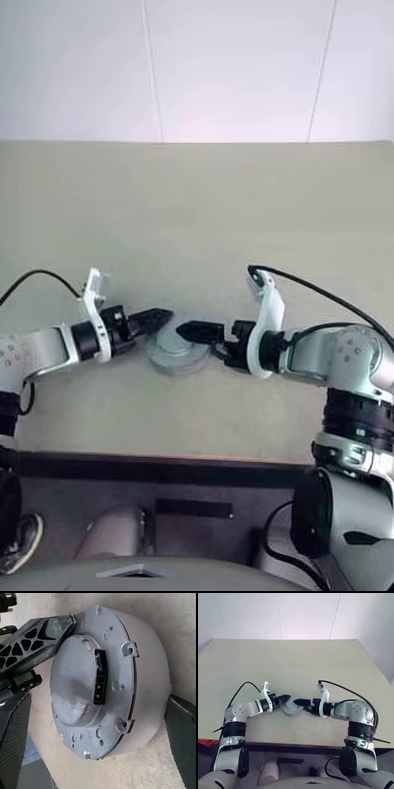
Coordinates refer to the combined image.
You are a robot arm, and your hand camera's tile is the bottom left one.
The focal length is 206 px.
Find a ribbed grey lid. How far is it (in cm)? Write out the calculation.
Position in the image: (85, 684)
Endpoints: (87, 759), (129, 615)
Size in the image = √((129 - 87)² + (759 - 615)²) = 150 px
Physical size ≈ 8.1 cm
Distance = focal length · physical size / size in the image = 206 · 8.1 / 150 = 11.1 cm
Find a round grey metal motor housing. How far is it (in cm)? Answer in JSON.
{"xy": [117, 695], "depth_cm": 9.5}
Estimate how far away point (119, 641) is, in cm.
9.6
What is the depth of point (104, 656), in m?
0.102
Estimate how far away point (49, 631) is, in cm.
13.1
